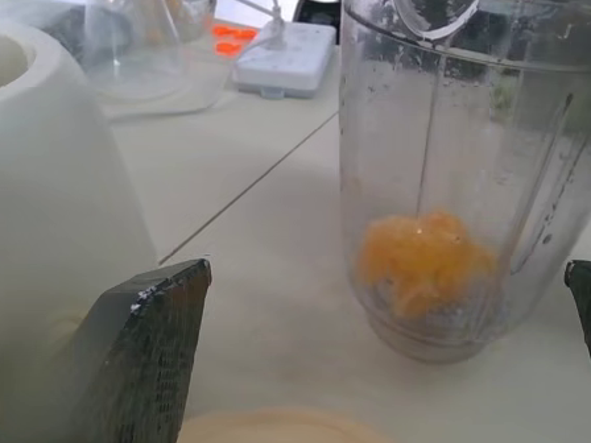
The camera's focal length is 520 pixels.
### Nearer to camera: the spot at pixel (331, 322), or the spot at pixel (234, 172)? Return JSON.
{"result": "spot at pixel (331, 322)"}

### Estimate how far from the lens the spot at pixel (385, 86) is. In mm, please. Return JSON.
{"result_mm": 170}

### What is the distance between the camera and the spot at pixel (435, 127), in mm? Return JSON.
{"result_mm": 165}

